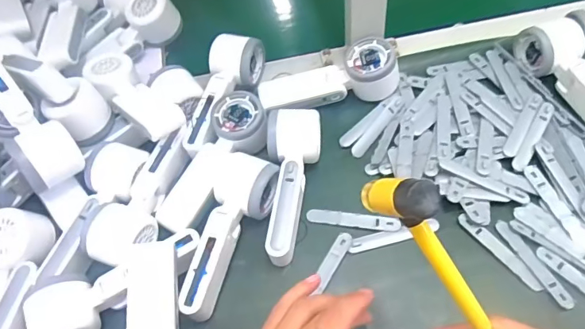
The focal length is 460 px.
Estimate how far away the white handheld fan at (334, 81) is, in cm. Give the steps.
Edge pixels: (258, 85), (399, 71)
Real span ≈ 16.4 cm
Apparent span = √((399 - 258)² + (85 - 71)²) = 142 px
Depth = focal length · real span / apparent span = 460 · 16.4 / 142 = 53.1 cm
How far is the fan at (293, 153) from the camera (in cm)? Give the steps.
Edge pixels: (290, 109), (287, 265)
Real span ≈ 16.0 cm
Apparent span = √((290 - 287)² + (265 - 109)²) = 156 px
Depth = focal length · real span / apparent span = 460 · 16.0 / 156 = 47.2 cm
